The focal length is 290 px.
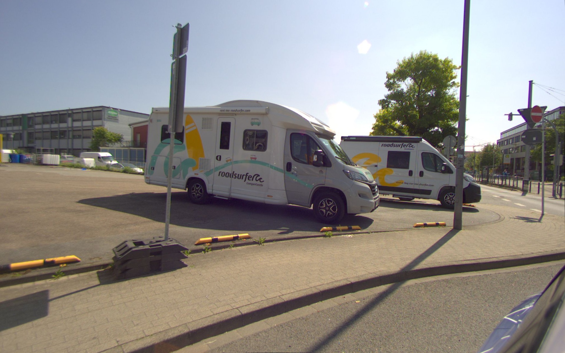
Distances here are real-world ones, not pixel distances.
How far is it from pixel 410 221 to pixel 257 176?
13.2 ft

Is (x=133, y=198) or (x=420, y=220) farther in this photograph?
(x=133, y=198)

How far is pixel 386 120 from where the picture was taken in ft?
110

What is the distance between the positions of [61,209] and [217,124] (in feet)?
13.1

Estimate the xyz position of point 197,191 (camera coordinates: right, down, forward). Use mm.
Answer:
(-2280, 514, 8248)

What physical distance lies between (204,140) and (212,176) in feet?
3.25

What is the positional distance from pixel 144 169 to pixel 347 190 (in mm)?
6238

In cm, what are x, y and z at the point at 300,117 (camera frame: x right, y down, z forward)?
(50, -127, 695)

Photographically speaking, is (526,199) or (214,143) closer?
(214,143)

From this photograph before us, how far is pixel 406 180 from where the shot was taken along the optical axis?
11.3m

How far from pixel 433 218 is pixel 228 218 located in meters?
5.42

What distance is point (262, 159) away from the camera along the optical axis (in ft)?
23.9

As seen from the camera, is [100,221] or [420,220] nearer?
[100,221]

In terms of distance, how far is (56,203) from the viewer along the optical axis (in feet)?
23.0

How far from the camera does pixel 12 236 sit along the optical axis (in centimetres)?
442

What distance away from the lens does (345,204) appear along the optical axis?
21.5 feet

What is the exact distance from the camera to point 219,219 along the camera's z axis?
6584 mm

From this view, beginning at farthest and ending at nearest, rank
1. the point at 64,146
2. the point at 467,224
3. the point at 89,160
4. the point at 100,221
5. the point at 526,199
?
the point at 64,146 → the point at 89,160 → the point at 526,199 → the point at 467,224 → the point at 100,221

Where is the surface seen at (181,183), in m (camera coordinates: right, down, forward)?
(-2.84, 0.28, 8.48)

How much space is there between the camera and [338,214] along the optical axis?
258 inches

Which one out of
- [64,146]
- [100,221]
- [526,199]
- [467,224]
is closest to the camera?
[100,221]

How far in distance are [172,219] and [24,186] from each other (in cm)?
631

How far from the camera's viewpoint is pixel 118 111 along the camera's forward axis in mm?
57754
